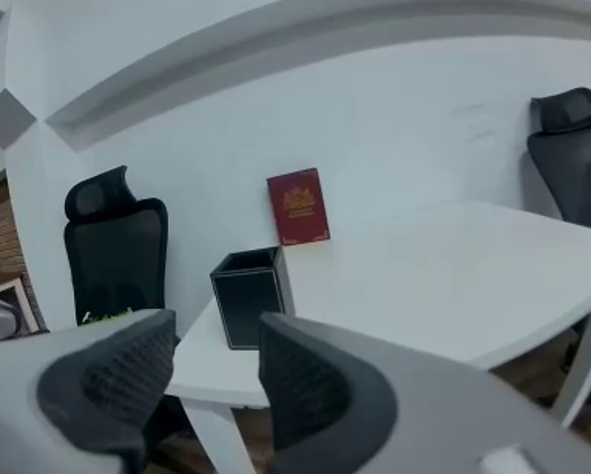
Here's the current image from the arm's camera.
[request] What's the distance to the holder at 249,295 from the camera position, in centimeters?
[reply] 28.1 centimeters
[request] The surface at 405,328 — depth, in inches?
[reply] 12.0 inches
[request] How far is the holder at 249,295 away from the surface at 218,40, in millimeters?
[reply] 794 millimeters
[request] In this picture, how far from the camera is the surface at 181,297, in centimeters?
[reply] 87.0 centimeters
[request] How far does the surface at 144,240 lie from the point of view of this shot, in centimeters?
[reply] 65.1 centimeters
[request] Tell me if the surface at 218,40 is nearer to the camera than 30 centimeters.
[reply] No
